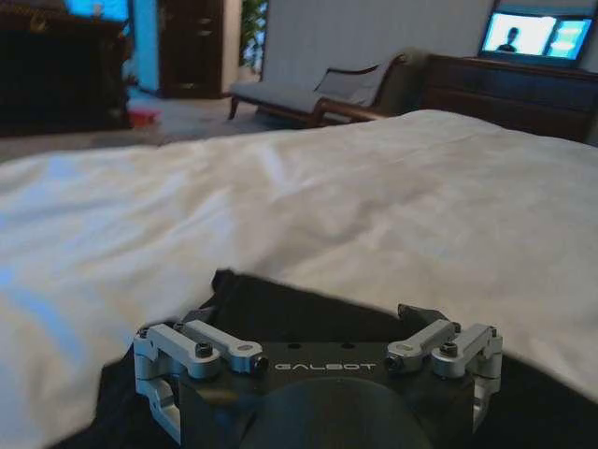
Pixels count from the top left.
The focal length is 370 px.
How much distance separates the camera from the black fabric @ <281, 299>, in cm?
It's about 24.0 centimeters away.

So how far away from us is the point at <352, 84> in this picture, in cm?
351.5 centimeters or so.

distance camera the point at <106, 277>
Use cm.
Roughly 26.2 centimeters from the viewpoint.

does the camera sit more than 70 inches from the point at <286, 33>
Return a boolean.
true

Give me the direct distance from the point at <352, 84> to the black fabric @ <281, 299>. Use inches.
Roughly 142.4 inches.

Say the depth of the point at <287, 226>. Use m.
The point at <287, 226> sits about 0.358 meters away.

